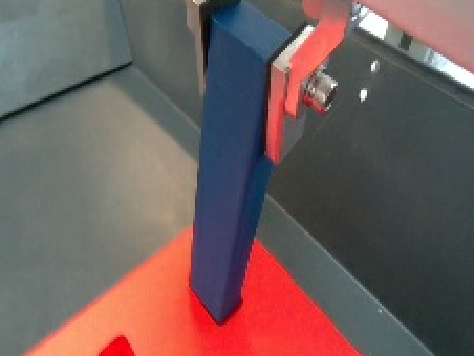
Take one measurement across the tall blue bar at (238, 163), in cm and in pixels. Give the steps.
Physical size ~ 3.6 cm
Edge pixels: (199, 159), (270, 168)
Apparent size = sqrt((270 - 199)**2 + (168 - 159)**2) = 72 px
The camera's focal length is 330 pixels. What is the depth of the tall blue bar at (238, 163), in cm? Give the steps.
Distance from the camera = focal length * physical size / apparent size = 330 * 3.6 / 72 = 16.5 cm
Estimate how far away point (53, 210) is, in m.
0.317
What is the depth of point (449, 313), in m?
0.259
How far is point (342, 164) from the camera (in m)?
0.299
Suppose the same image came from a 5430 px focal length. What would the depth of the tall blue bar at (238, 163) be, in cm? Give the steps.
Distance from the camera = focal length * physical size / apparent size = 5430 * 3.6 / 72 = 271.5 cm
